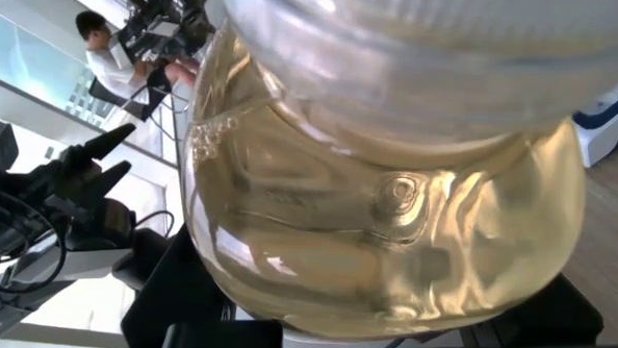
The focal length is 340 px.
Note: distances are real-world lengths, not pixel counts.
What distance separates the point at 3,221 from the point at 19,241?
3.0 cm

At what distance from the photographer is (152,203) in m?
2.924

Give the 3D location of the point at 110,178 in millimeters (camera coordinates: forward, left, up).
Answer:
(376, 224, -5)

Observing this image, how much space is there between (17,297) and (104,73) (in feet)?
8.860

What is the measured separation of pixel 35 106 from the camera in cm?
252.9

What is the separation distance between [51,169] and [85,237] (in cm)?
9.3

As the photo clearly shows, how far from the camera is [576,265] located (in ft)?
1.113

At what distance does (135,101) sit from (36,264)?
2861 mm

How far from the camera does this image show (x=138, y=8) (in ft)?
4.732

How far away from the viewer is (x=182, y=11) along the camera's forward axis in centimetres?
157.7

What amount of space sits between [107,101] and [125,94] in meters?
0.233

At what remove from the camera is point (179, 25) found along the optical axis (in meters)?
1.592

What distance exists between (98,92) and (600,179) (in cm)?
335.7

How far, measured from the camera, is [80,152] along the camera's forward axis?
427 millimetres

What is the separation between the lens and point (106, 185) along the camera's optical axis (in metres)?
0.376

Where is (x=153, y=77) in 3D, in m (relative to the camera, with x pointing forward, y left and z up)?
(2.840, 1.323, 0.819)

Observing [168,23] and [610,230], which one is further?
[168,23]

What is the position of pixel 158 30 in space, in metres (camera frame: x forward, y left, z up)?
(1.524, 0.687, 0.654)

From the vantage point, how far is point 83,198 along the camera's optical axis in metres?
0.374
